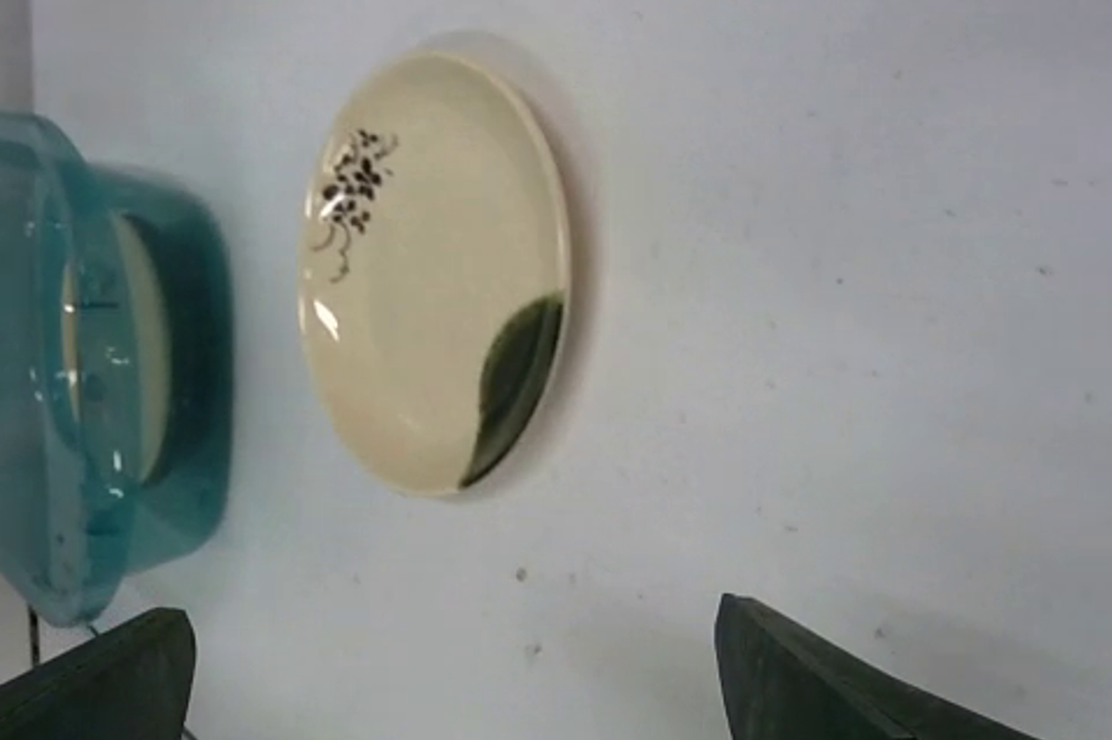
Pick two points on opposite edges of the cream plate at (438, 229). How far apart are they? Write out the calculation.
True span ~ 14.8 cm
Edge pixels: (435, 54), (435, 494)
Span in the image = 494 - 54 = 440 px
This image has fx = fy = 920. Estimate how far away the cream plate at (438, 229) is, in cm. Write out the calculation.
Distance from the camera = focal length * true span / span in the image = 920 * 14.8 / 440 = 30.9 cm
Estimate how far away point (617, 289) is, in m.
0.273
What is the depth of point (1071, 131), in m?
0.181
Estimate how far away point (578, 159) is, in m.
0.277
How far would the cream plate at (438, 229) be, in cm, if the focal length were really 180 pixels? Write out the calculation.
Distance from the camera = focal length * true span / span in the image = 180 * 14.8 / 440 = 6.1 cm
